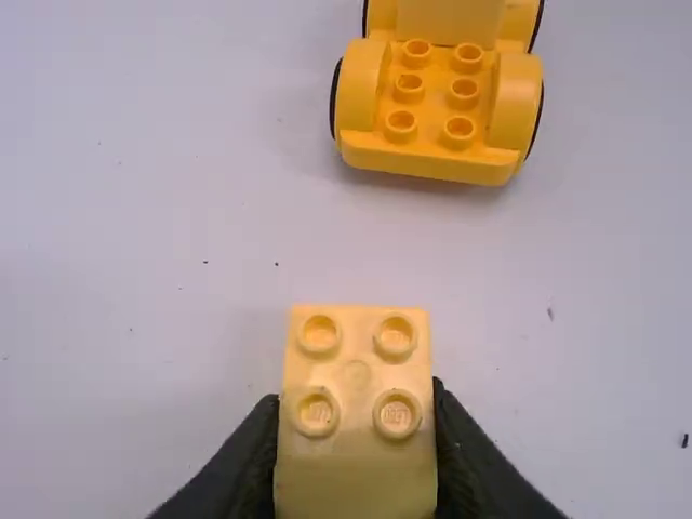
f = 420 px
Please determine whether the pale yellow block at column 357, row 411 is closer to the camera than the point at column 455, row 52.
[A] Yes
[B] No
=> [A]
Is the point at column 109, row 238 located more distant from the camera compared to the point at column 581, row 342?
[A] No
[B] Yes
=> [B]
am i right that the point at column 461, row 498 is further from camera than the point at column 420, row 47
[A] Yes
[B] No
=> [B]
What distance is there between the point at column 420, row 47 and the pale yellow block at column 357, row 411?
[A] 0.366 m
[B] 0.166 m
[C] 0.246 m
[D] 0.111 m
=> [D]
how far away is the point at column 87, row 289 from the camera in this shot
[A] 0.124 m
[B] 0.205 m
=> [A]
Check whether the distance from the camera to the point at column 335, row 254 is below 0.2 m.
[A] Yes
[B] No
=> [A]
Q: distance between the point at column 455, row 52 and the point at column 87, row 289?
[A] 0.265 m
[B] 0.066 m
[C] 0.132 m
=> [C]
